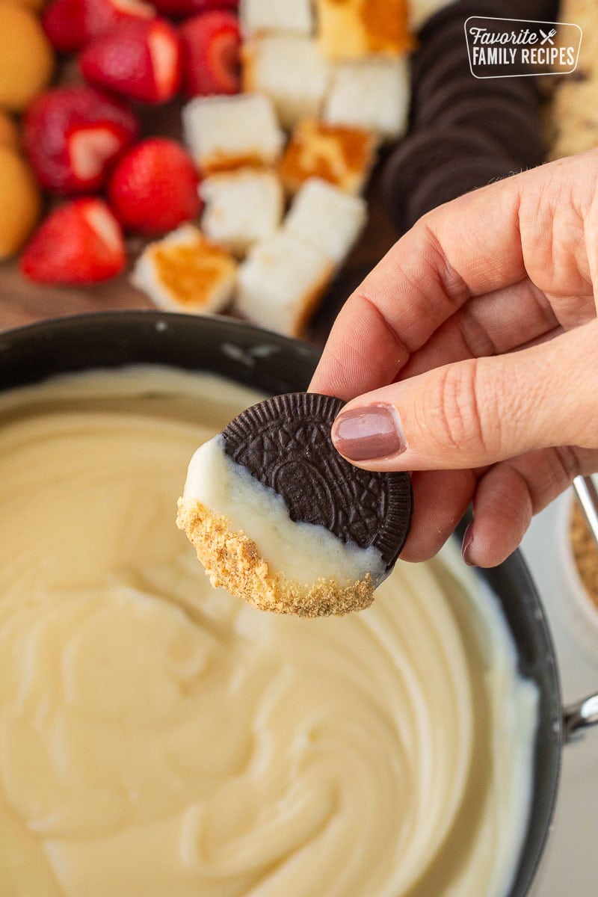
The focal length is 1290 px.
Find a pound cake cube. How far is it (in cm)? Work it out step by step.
Location: (185, 273)
Opposite edges: (136, 263), (235, 282)
Size in the image = √((235 − 136)² + (282 − 263)²) = 101 px
True size ≈ 2.9 cm
Distance from the camera = focal length × true size / size in the image = 1290 × 2.9 / 101 = 37.0 cm
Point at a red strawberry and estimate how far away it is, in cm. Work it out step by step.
Location: (75, 137)
Opposite edges: (34, 170), (120, 103)
Size in the image = √((120 − 34)² + (170 − 103)²) = 109 px
True size ≈ 3.1 cm
Distance from the camera = focal length × true size / size in the image = 1290 × 3.1 / 109 = 36.7 cm
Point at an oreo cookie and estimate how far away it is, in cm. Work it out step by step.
Location: (320, 472)
Opposite edges: (245, 411), (404, 542)
Size in the image = √((404 − 245)² + (542 − 411)²) = 206 px
True size ≈ 4.2 cm
Distance from the camera = focal length × true size / size in the image = 1290 × 4.2 / 206 = 26.3 cm
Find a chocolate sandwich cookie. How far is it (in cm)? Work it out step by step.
Location: (293, 511)
Opposite edges: (205, 443), (381, 579)
Size in the image = √((381 − 205)² + (579 − 443)²) = 222 px
True size ≈ 4.5 cm
Distance from the camera = focal length × true size / size in the image = 1290 × 4.5 / 222 = 26.1 cm
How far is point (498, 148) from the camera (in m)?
0.368
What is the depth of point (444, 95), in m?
0.377
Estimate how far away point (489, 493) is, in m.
0.300
